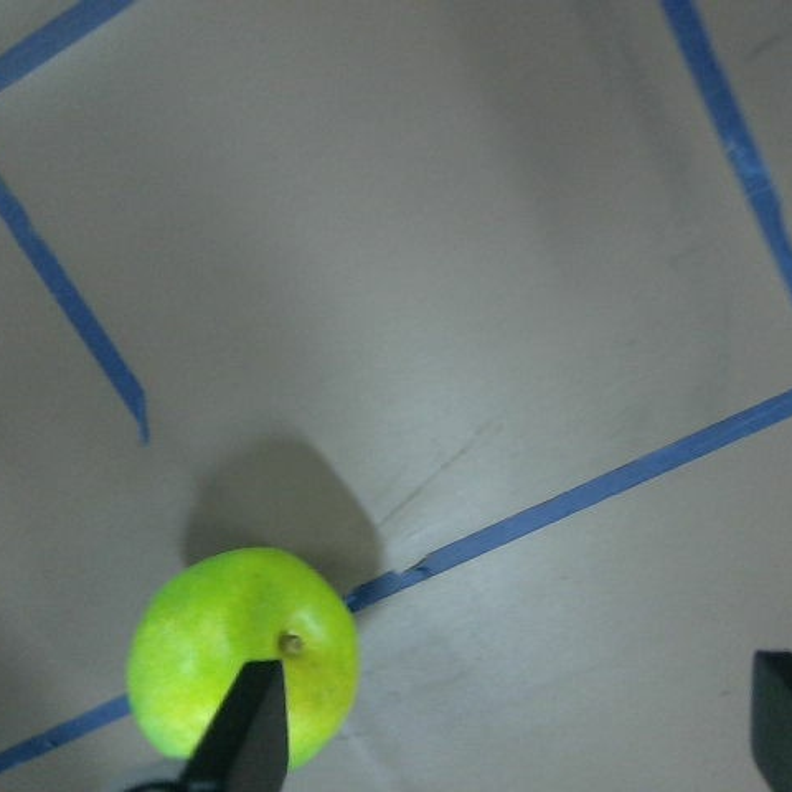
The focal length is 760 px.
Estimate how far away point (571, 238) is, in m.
0.27
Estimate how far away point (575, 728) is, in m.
0.33
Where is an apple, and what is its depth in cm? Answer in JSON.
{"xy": [253, 603], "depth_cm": 26.5}
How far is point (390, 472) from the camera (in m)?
0.30
